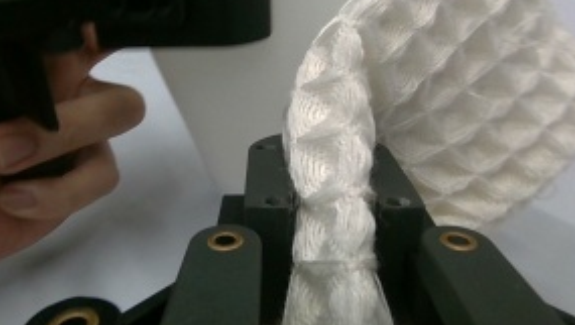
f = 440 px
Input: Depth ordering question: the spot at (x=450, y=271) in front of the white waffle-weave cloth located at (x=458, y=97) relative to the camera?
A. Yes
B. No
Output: A
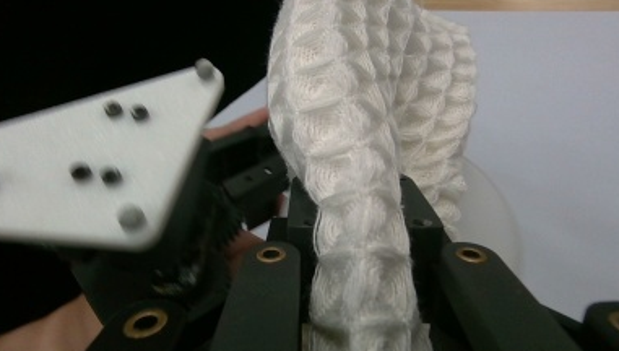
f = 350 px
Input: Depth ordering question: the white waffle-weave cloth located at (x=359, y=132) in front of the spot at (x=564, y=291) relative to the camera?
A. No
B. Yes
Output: B
